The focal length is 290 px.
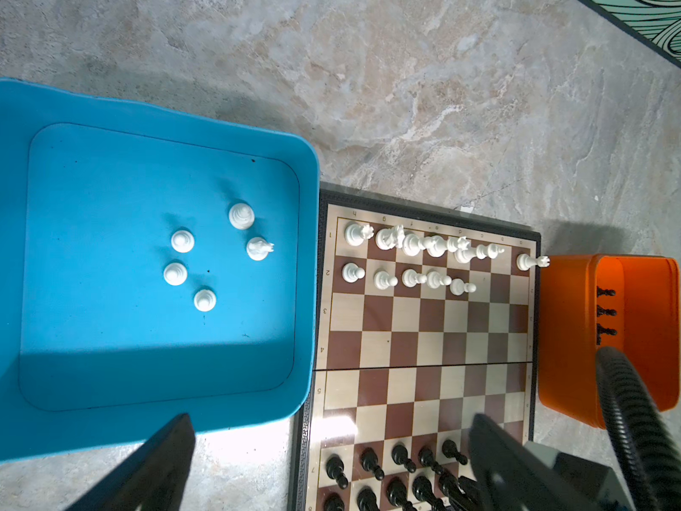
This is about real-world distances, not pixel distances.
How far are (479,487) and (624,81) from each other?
621mm

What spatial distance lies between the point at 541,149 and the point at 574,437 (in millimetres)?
364

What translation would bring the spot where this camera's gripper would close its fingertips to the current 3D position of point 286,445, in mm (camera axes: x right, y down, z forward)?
(-43, 101, 152)

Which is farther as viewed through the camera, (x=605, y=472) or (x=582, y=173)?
(x=582, y=173)

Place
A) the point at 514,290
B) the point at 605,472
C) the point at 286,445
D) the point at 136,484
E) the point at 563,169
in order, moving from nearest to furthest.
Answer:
the point at 136,484 < the point at 605,472 < the point at 286,445 < the point at 514,290 < the point at 563,169

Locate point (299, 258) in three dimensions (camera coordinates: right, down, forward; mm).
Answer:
(-35, 3, 244)

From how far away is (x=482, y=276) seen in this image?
1.041ft

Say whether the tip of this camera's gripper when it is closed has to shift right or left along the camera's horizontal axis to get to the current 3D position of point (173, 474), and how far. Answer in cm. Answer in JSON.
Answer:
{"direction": "left", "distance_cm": 4.4}

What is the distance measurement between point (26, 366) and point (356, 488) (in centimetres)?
26.3

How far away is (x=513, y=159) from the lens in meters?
0.362

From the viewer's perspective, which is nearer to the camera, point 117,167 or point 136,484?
point 136,484

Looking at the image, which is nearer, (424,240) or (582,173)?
(424,240)

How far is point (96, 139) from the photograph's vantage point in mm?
197

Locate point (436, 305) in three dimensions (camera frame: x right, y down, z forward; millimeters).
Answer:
(96, 47, 291)

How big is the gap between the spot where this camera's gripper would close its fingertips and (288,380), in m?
0.159

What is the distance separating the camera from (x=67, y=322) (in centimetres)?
18.7

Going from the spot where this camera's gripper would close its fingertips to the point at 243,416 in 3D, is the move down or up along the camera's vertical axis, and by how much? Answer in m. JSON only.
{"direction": "down", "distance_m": 0.048}

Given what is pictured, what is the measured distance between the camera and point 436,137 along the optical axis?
317 millimetres

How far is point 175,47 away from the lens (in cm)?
22.2

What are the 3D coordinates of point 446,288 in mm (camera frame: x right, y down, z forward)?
(108, 32, 297)

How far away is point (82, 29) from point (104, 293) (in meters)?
0.174

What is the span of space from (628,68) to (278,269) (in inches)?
23.88

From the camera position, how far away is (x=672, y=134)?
0.508 meters

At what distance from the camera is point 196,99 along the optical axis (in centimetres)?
22.6

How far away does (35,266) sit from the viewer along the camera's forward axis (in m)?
0.182

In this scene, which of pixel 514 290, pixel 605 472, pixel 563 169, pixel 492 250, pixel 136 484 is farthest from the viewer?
pixel 563 169

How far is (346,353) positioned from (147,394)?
0.155 metres
